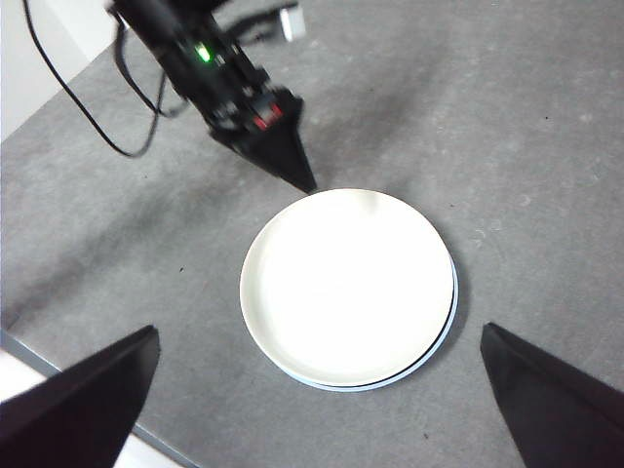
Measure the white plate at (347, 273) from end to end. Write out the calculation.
True size ~ 20.4 cm
Opposite edges: (240, 288), (452, 288)
Size in pixels = 452 - 240 = 212 px
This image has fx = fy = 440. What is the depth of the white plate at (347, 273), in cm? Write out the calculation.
Distance from the camera = focal length * true size / size in pixels = 440 * 20.4 / 212 = 42.3 cm
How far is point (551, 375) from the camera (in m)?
0.090
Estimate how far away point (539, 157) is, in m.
0.485
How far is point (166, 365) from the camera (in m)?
0.443
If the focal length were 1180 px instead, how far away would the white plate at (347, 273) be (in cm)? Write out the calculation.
Distance from the camera = focal length * true size / size in pixels = 1180 * 20.4 / 212 = 113.5 cm
